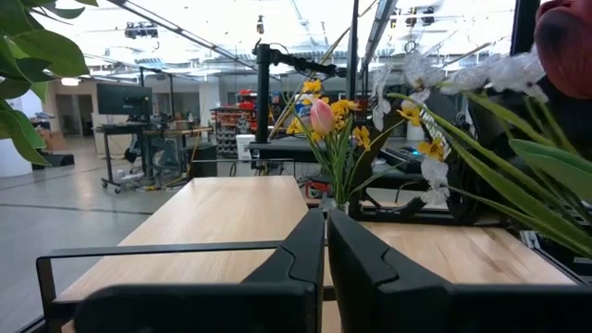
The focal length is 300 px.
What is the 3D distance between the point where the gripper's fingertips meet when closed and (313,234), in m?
0.028

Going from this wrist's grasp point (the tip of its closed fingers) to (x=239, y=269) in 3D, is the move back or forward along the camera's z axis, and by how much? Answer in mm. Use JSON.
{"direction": "forward", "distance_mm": 126}

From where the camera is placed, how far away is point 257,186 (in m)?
0.524

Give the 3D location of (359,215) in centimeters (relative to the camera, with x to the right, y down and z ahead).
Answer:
(15.4, 11.6, 76.2)

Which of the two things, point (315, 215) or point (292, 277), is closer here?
point (292, 277)

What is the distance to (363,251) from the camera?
72mm

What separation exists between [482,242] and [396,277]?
0.710 meters

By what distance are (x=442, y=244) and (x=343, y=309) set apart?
64.1 cm

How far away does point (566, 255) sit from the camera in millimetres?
694

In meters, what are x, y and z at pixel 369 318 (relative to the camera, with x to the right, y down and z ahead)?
(0.015, 0.031, 0.062)

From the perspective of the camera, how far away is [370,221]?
0.766 meters

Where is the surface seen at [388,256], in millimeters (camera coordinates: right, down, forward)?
(21, 20, 69)

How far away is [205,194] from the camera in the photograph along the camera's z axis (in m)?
0.466

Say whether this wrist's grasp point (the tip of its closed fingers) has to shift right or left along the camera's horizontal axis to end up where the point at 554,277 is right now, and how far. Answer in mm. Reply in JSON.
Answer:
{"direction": "right", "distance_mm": 432}

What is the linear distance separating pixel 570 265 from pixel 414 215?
36.0cm

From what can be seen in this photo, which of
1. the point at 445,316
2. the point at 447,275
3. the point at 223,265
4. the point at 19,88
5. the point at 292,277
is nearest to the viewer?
the point at 445,316

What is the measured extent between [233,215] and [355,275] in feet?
1.021

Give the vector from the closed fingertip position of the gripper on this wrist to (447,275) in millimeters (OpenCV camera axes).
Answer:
(249, 165, 408)

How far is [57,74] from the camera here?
0.177 meters

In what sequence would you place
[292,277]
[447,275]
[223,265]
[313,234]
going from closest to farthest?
[292,277] → [313,234] → [223,265] → [447,275]

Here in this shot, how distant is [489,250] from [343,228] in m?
0.665

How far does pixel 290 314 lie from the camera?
1.39 inches

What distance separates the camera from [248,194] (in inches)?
18.40

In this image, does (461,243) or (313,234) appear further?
(461,243)

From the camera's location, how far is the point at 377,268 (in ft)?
0.210

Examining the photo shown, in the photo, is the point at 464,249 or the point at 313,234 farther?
the point at 464,249

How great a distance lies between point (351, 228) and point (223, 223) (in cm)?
27.4
